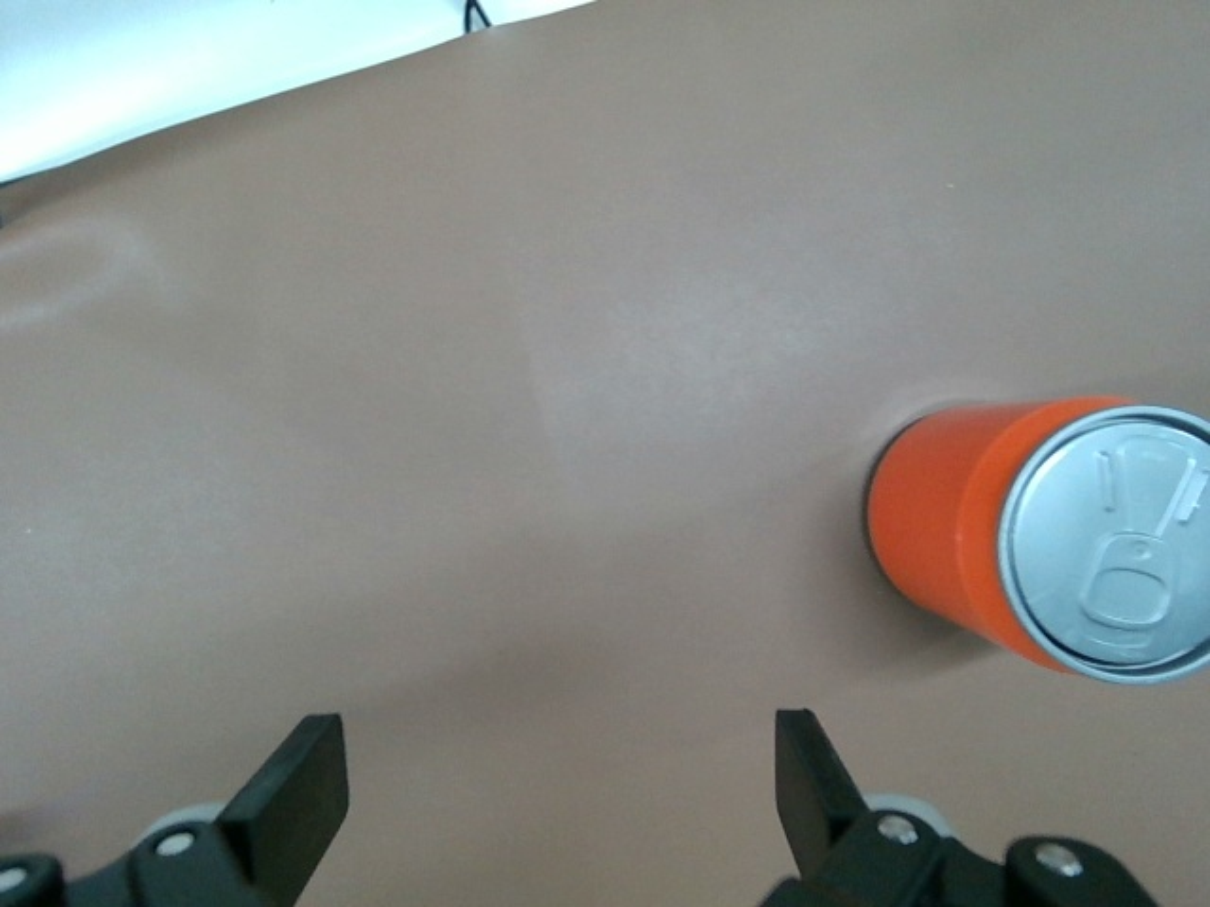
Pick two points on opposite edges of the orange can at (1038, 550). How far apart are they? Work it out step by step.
True size ≈ 16.4 cm
Edges: (1038, 403), (1038, 662)
Size in the image = 662 - 403 = 259 px
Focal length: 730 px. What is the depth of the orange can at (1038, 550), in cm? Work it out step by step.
Distance from the camera = focal length · true size / size in the image = 730 · 16.4 / 259 = 46.2 cm
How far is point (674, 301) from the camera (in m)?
0.628
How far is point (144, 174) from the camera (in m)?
0.626
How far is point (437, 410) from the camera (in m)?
0.632
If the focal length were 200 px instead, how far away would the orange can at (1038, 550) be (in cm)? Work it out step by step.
Distance from the camera = focal length · true size / size in the image = 200 · 16.4 / 259 = 12.7 cm
